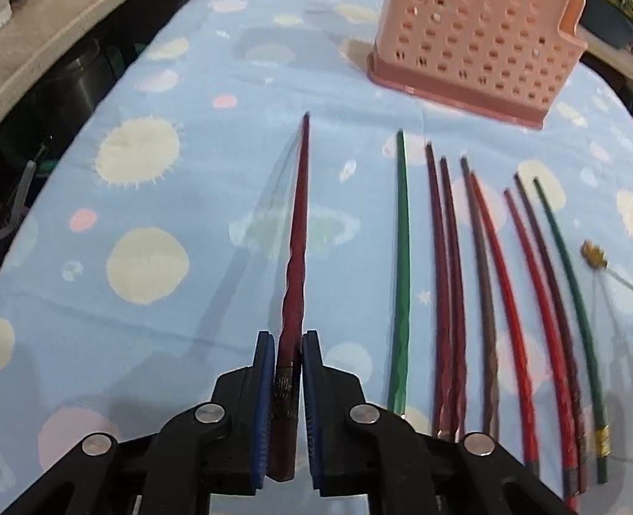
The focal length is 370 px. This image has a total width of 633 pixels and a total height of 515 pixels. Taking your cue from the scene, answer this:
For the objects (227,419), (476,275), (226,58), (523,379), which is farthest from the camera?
(226,58)

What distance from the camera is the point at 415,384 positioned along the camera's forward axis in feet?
0.590

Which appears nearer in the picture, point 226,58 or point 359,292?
point 359,292

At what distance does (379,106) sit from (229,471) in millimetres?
283

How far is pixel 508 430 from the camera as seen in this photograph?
0.561 ft

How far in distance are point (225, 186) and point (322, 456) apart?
0.611 feet

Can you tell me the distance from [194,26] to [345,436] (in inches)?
15.65

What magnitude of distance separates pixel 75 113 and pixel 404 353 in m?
0.518

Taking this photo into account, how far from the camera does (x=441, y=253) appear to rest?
0.217m

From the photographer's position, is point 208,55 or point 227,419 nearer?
point 227,419

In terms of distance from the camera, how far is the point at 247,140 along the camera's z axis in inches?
9.60

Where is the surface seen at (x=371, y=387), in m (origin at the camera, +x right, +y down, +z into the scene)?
(0.028, 0.065, 0.176)

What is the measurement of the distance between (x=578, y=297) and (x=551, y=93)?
0.194m

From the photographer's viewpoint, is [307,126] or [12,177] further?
[12,177]

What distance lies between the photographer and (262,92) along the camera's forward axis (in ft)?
0.893

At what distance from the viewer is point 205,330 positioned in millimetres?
178

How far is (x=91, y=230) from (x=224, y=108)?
0.439ft

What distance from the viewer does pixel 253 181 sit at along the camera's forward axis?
0.746 ft

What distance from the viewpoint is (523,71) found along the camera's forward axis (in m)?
0.258

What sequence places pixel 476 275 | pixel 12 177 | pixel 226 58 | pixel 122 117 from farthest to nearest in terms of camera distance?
1. pixel 12 177
2. pixel 226 58
3. pixel 122 117
4. pixel 476 275

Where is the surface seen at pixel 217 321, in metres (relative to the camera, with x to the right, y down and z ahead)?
(-0.050, 0.033, 0.182)

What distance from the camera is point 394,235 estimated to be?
8.73 inches

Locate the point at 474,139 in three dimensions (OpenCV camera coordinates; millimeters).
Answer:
(133, -96, 279)
